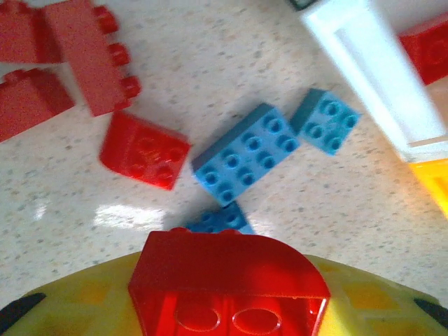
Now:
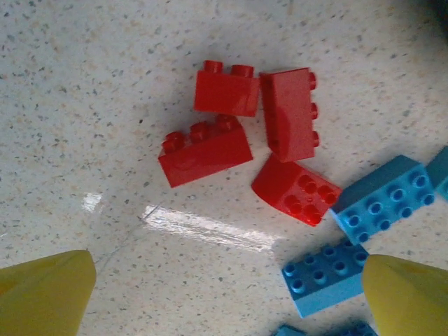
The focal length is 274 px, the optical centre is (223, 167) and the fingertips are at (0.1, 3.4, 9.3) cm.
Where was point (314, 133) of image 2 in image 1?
[129, 78]
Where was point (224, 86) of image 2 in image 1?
out of view
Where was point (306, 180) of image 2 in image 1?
[143, 137]
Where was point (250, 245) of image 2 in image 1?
[119, 220]
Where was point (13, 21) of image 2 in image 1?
out of view
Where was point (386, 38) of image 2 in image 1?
out of view
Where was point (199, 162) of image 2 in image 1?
out of view
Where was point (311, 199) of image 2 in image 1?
[158, 159]
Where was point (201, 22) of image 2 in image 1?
out of view
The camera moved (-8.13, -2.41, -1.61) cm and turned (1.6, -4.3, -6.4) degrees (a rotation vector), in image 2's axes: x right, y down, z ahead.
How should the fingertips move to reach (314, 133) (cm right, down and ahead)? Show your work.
Match in image 1: (129, 78)
Lens distortion: small
Without the rotation = (129, 78) rotated by (-1.6, 4.3, 6.4) degrees = (162, 80)
Disparity in x = 162 - 314 = -152 px
Pixels from centre = 162 - 223 = -61 px
Depth = (focal length × move right - pixels from centre × move ahead) / disparity = (274 × (-8.13) - (-61) × (-1.61)) / (-152) = (-2227.62 - 98.21) / (-152) = -2325.83 / (-152) = 15.3 cm
Right of the camera = (x - centre x) × depth / focal length = (314 - 223) × 15.3 / 274 = 5.1 cm
Down from the camera = (y - centre y) × depth / focal length = (133 - 167) × 15.3 / 274 = -1.9 cm
Offset = (right, down, depth) - fingertips = (5.1, -1.9, 15.3) - (0.1, 3.4, 9.3) = (5.0, -5.3, 6.0) cm
Between the fingers? no
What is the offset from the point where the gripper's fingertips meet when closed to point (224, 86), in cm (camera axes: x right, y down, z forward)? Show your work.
Match in image 1: out of view, so can't triangulate
Depth ≈ 13.3 cm
Right of the camera = (x - centre x) × depth / focal length = (224 - 223) × 13.3 / 274 = 0.0 cm
Down from the camera = (y - centre y) × depth / focal length = (86 - 167) × 13.3 / 274 = -3.9 cm
Offset = (right, down, depth) - fingertips = (0.0, -3.9, 13.3) - (0.1, 3.4, 9.3) = (-0.1, -7.3, 4.0) cm
Between the fingers? no
